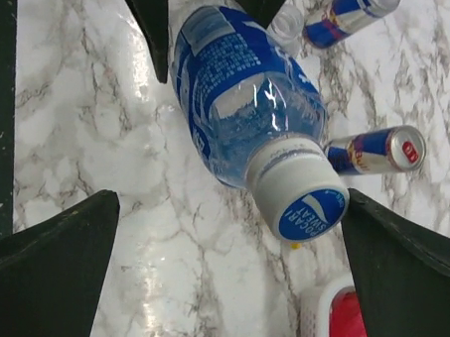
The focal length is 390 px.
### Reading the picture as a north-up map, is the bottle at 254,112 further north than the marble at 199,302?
Yes

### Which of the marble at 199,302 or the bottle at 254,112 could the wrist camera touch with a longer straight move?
The marble

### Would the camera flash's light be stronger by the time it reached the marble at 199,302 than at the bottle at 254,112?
No

